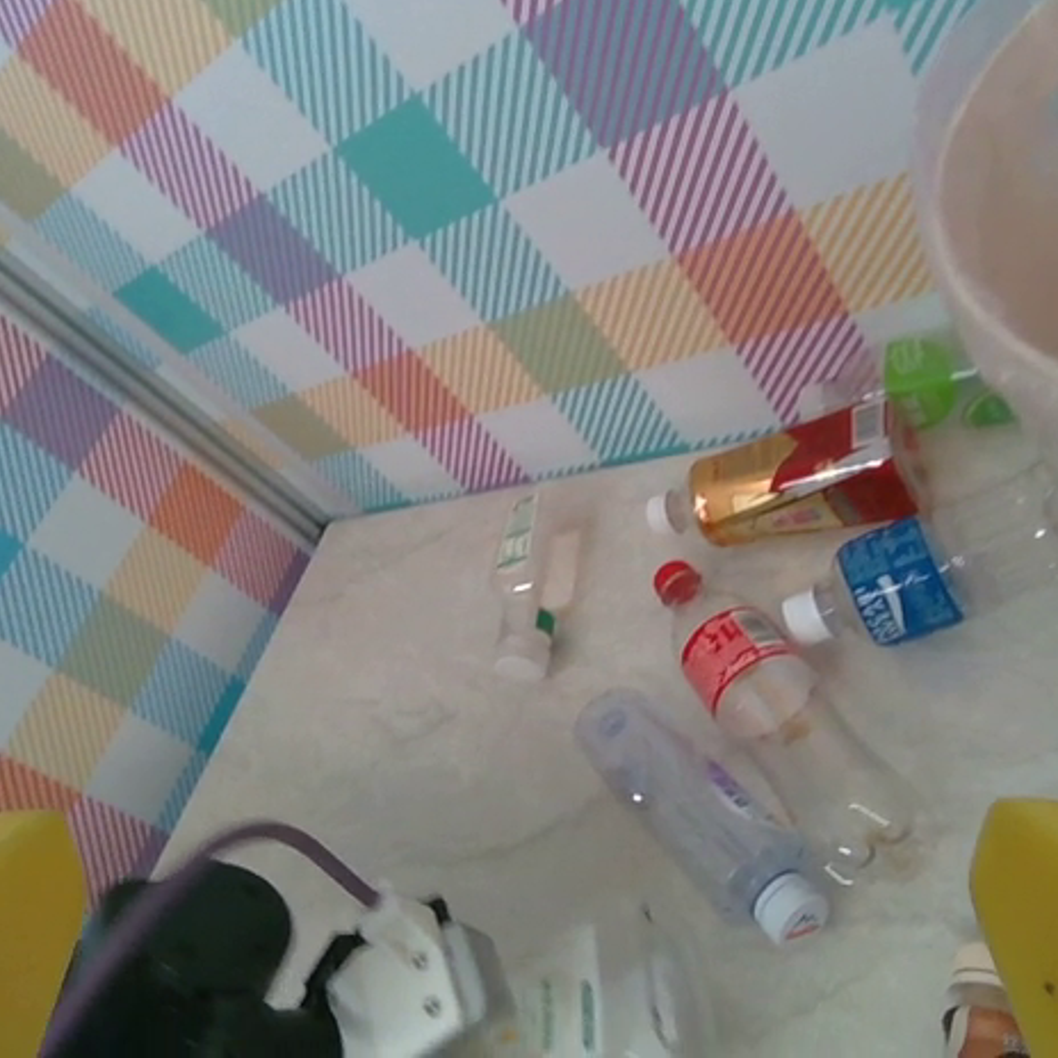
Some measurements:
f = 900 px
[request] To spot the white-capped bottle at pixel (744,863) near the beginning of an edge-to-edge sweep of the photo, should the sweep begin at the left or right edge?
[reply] Right
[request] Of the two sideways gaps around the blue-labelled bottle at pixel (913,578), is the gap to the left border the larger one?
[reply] Yes
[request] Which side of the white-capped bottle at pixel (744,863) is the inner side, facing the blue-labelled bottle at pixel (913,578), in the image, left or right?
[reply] Right
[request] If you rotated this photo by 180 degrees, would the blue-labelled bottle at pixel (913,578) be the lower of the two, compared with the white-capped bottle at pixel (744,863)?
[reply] Yes
